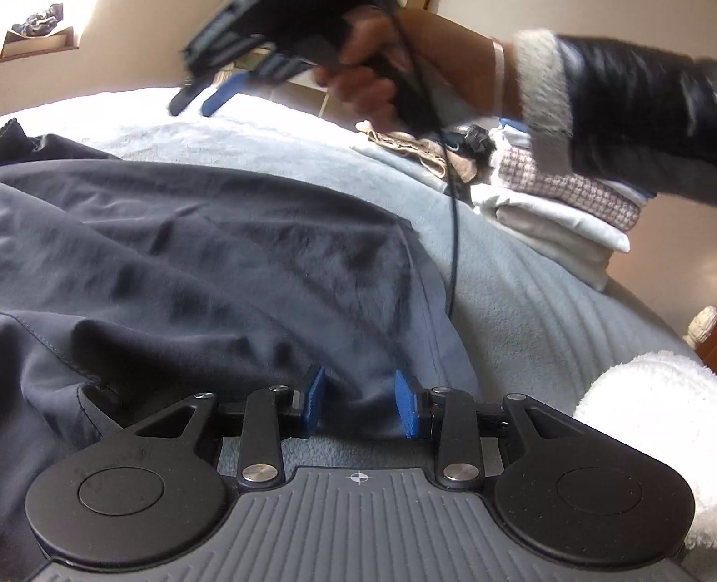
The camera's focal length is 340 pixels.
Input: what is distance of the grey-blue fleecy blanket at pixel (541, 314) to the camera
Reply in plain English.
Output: Maybe 33.1 cm.
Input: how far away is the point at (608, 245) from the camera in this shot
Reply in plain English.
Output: Looks like 42.4 cm.
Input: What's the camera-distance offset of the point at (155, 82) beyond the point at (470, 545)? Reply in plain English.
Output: 109.5 cm.
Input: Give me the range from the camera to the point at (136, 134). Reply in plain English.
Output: Looks like 36.0 cm.
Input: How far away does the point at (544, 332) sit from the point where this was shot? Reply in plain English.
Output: The point at (544, 332) sits about 30.4 cm away.
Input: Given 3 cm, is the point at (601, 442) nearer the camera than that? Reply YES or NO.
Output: NO
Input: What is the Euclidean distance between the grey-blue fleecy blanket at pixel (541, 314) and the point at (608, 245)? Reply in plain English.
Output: approx 23.4 cm
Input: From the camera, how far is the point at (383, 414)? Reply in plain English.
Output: I'd say 14.7 cm.
